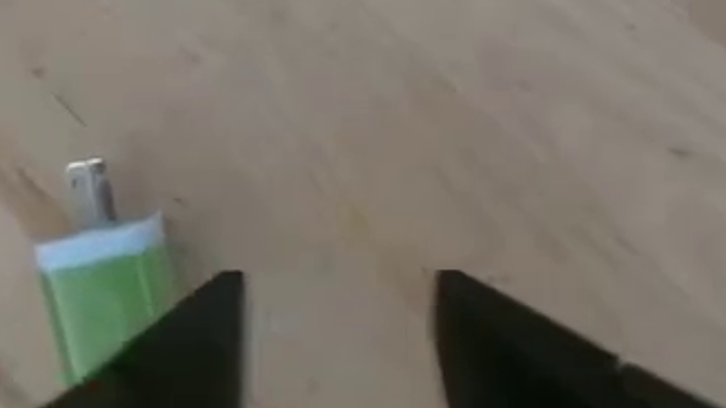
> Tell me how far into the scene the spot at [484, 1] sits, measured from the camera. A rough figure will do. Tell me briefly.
The range from the camera to the spot at [484, 1] is 0.17 metres.
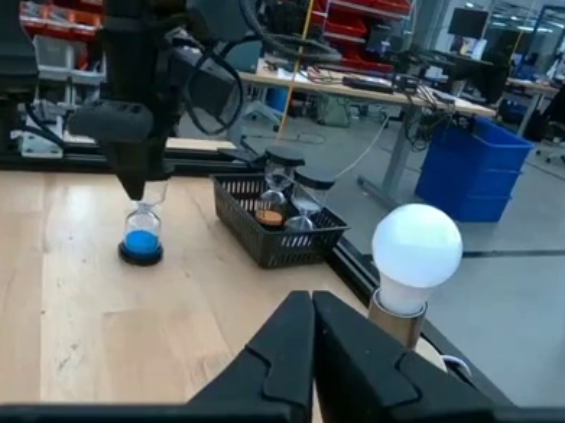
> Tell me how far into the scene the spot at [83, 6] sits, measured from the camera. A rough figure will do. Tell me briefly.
The range from the camera to the spot at [83, 6] is 2.10 metres.
